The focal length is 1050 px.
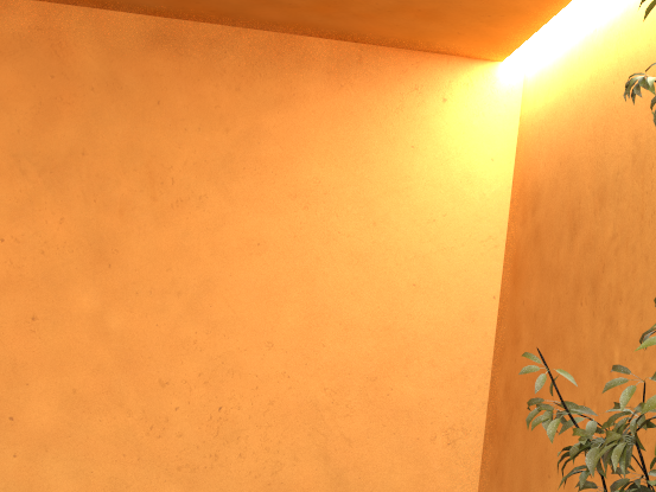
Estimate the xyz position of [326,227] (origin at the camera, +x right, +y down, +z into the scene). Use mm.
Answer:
(-8, -100, 5534)

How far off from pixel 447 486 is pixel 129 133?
248 cm

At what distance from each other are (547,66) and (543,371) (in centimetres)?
154

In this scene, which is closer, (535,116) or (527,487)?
(527,487)

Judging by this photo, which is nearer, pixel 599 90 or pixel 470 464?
pixel 599 90

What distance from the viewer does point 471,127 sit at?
5.62 metres

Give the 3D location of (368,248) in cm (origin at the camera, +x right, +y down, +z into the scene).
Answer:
(21, 1, 555)

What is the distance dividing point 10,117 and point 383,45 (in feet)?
6.56

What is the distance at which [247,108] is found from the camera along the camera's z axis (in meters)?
5.53

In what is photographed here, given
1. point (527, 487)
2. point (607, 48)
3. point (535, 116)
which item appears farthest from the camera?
point (535, 116)

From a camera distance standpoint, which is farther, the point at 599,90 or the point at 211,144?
the point at 211,144

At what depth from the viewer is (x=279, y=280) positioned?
5503mm

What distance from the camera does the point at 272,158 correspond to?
5528 mm

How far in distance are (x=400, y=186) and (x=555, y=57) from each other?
3.42 feet

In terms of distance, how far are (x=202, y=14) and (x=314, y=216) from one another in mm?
1192

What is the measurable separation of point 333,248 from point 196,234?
725 mm

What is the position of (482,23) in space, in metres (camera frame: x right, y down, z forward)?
(0.72, -1.05, 4.96)

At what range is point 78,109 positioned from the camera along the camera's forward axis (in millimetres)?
5453

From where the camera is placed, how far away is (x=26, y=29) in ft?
17.9

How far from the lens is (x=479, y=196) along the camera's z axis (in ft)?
18.4

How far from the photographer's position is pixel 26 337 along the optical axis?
5376 millimetres

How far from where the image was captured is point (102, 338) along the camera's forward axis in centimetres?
541

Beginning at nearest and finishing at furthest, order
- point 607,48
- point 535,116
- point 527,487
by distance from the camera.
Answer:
point 607,48 < point 527,487 < point 535,116
